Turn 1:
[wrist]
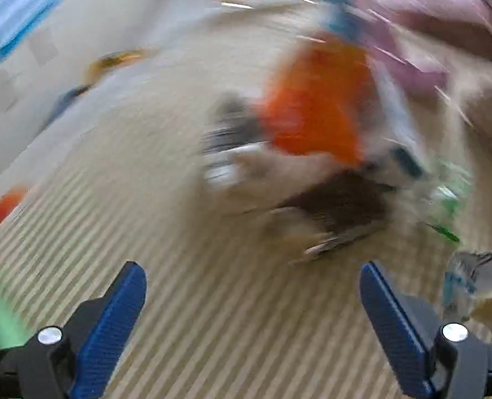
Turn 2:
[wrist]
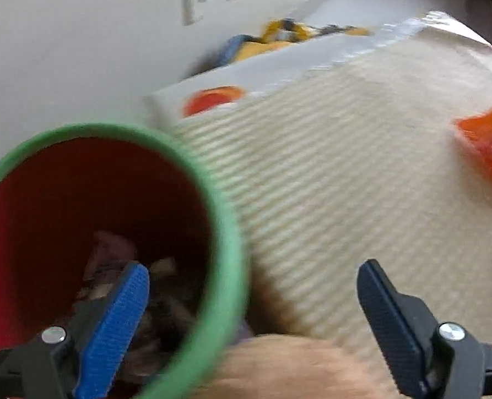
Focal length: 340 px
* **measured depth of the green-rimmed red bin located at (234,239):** 0.206 meters
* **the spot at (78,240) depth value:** 0.346 meters
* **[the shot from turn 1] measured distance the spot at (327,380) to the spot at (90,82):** 0.849 meters
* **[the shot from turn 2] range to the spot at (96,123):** 0.265 meters
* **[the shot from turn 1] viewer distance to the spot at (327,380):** 0.185 meters
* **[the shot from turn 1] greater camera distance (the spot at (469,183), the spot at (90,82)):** the spot at (90,82)
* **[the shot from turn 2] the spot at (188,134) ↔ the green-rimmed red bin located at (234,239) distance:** 0.131 meters
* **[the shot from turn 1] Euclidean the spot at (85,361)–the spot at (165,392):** 0.144 meters
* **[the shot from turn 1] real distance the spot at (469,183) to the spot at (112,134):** 0.337 meters
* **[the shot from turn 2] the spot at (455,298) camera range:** 0.217 meters
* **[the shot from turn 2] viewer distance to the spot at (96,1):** 0.437 meters
